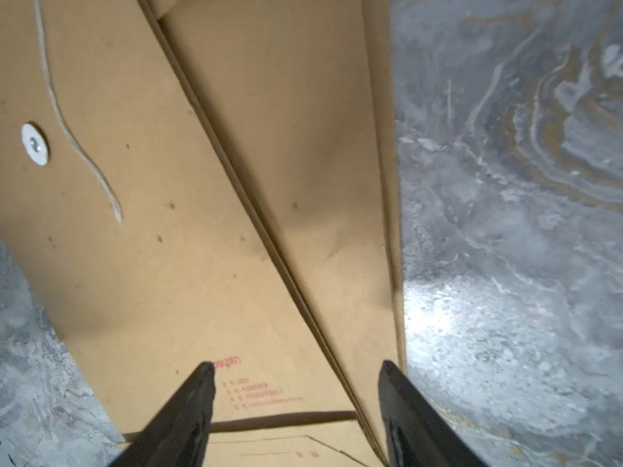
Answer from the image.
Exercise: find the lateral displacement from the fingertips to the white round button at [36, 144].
left 176 millimeters
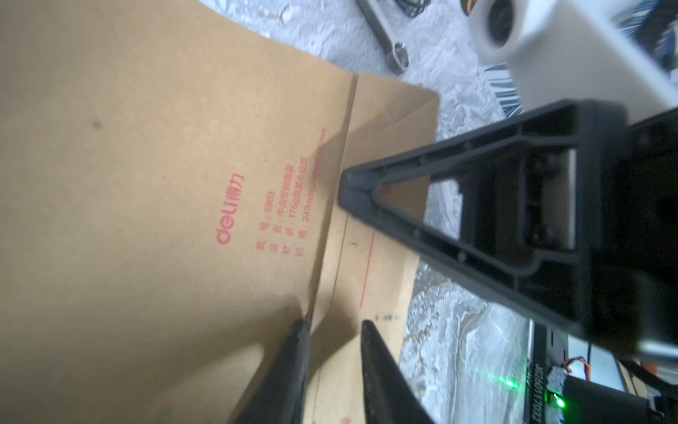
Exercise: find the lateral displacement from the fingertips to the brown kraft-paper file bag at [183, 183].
left 50 millimeters
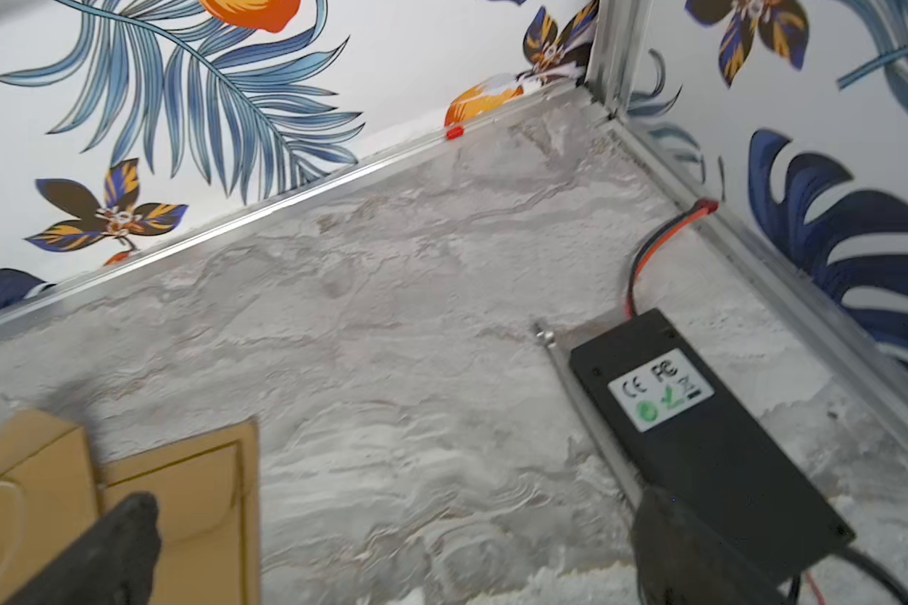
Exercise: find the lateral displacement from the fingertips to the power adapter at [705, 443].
right 171 millimeters
